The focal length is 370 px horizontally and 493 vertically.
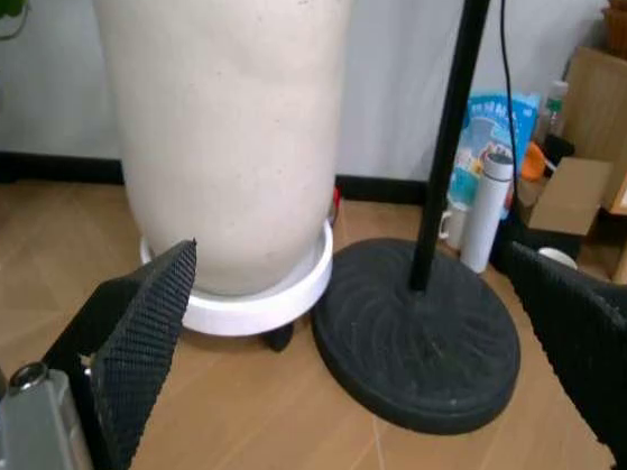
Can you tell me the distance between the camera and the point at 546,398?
2.194 feet

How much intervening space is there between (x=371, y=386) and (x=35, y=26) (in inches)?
42.29

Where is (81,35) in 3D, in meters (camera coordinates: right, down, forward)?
(-0.613, -0.395, 0.951)

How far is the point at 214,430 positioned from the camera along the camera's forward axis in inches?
22.84

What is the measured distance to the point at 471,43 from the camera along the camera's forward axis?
0.560 meters

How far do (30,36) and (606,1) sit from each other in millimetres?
1512

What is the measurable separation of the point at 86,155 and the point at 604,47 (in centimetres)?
148.5

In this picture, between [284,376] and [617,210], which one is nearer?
[284,376]

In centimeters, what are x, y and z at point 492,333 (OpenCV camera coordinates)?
(35.4, 14.6, 70.4)

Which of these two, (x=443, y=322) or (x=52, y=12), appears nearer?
(x=443, y=322)

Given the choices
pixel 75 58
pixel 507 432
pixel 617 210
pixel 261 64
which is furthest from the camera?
pixel 75 58

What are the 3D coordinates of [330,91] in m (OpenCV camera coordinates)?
(0.027, -0.166, 0.562)

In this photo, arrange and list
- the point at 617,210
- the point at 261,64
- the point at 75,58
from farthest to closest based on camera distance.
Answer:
the point at 75,58, the point at 617,210, the point at 261,64

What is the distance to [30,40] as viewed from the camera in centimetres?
95.2

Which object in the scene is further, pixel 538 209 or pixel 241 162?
pixel 538 209

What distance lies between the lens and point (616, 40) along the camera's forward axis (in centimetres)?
90.0

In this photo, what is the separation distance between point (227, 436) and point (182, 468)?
7.4 centimetres

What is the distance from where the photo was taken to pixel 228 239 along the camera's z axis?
56.2 cm

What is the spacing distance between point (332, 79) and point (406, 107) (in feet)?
1.806

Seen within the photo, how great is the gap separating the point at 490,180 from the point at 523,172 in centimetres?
15.7

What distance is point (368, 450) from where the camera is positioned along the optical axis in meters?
0.577

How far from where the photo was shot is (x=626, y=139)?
0.794 metres

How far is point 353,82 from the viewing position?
101.7 cm
